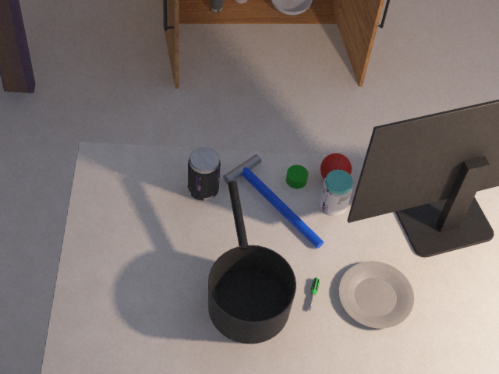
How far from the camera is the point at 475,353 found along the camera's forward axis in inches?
81.02

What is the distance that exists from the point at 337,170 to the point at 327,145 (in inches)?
44.62

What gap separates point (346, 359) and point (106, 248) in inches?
24.99

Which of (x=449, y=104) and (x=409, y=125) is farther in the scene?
(x=449, y=104)

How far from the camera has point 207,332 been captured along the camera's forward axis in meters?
2.044

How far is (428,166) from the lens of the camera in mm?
1996

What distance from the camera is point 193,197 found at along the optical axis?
2.248 m

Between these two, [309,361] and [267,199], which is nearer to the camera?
[309,361]

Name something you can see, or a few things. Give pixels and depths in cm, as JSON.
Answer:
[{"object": "cap", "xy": [297, 176], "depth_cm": 228.1}, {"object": "jar", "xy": [203, 174], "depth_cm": 215.9}]

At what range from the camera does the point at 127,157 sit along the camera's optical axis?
2.315 metres

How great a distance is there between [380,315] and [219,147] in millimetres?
1344

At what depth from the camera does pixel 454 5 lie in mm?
3812

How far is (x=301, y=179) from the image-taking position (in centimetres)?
227.6

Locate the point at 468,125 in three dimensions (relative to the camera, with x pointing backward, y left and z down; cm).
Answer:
(-190.7, -47.4, -13.4)

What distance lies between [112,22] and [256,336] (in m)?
1.993

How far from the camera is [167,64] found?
350.8 cm

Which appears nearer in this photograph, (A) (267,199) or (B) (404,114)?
(A) (267,199)

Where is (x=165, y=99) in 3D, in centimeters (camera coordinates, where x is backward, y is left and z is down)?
(-340.3, 32.3, -33.8)
